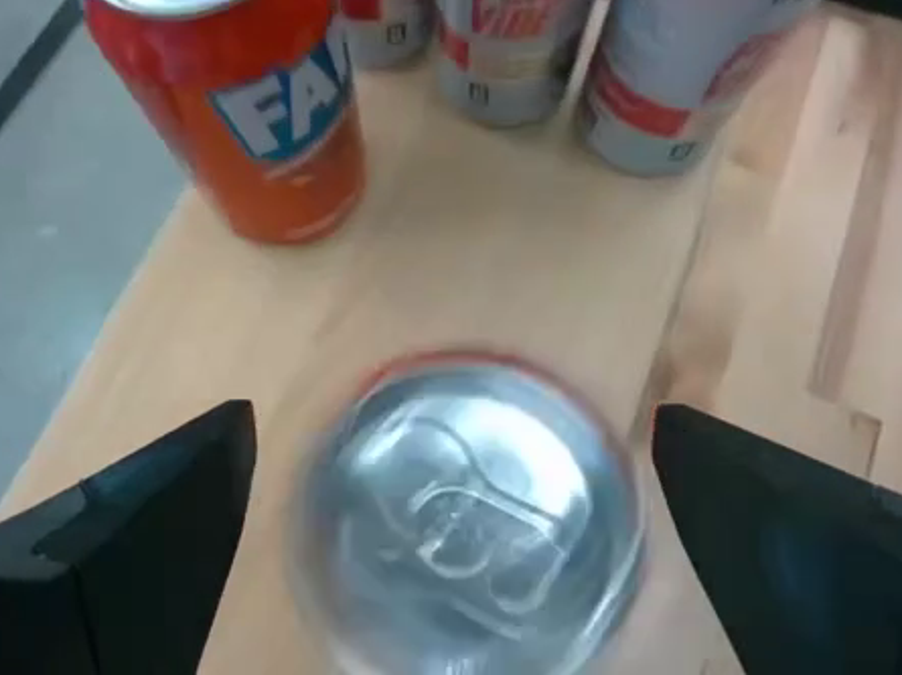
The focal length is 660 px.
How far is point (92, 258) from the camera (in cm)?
135.1
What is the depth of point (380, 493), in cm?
19.3
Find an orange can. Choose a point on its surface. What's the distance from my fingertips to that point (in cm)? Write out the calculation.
Where the fingertips would meet: pixel (457, 431), depth ≈ 11.0 cm
Orange can: pixel (240, 88), depth ≈ 16.2 cm
Ahead = object depth − fingertip depth = 16.2 − 11.0 = 5.2 cm
Right of the fingertips ≈ -4.9 cm
Down from the fingertips ≈ -7.6 cm
Total distance = √(ahead² + right² + down²) = √(5.2² + (-4.9)² + (-7.6)²) = 10.4 cm
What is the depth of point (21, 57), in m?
1.52
